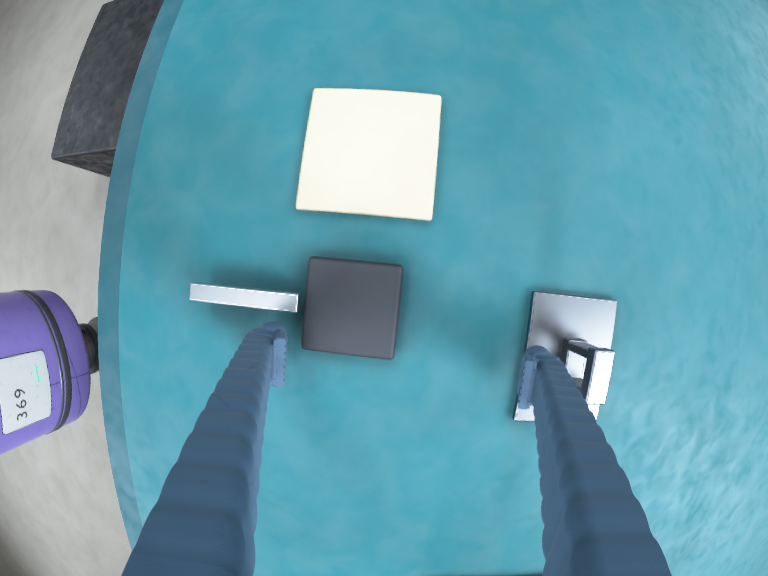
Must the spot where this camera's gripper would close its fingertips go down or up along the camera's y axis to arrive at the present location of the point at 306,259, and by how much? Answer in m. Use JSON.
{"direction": "up", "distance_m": 0.087}

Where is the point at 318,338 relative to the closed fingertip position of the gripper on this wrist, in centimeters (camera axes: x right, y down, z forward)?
(-7.1, -1.9, 0.8)

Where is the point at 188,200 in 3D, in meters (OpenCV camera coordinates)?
(-0.193, -0.087, 0.325)

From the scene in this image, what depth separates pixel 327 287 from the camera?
0.302 metres

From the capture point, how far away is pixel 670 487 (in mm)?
309

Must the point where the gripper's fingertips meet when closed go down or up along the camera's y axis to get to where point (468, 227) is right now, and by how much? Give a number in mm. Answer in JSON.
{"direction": "up", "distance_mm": 114}

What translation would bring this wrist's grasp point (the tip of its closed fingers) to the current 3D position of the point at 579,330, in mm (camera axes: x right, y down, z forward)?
(161, -23, 6)

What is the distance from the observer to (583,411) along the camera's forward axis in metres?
0.147

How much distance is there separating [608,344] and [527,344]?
3.34 inches

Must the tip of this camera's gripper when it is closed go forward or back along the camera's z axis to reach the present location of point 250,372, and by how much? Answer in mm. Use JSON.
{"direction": "back", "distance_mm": 124}

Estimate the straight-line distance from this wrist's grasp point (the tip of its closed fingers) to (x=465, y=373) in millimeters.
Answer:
61

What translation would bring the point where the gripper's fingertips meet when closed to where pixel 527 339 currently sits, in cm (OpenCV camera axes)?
(11.0, -1.6, 1.0)

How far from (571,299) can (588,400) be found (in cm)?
9.5

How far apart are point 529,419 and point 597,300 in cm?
12.6

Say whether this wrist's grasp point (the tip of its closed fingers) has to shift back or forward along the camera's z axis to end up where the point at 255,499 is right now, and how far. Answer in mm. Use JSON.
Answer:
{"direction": "back", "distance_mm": 199}

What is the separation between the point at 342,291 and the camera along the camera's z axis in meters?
0.302

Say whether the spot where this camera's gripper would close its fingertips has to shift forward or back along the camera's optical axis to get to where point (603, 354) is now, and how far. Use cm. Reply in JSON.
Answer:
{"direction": "back", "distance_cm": 5.3}

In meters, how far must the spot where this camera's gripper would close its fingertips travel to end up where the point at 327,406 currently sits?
0.087

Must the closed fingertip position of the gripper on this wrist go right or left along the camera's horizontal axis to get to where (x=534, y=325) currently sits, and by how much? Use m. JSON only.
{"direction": "right", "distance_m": 0.115}

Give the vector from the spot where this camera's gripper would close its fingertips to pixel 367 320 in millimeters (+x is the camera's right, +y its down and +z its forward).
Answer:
(-30, -35, 5)
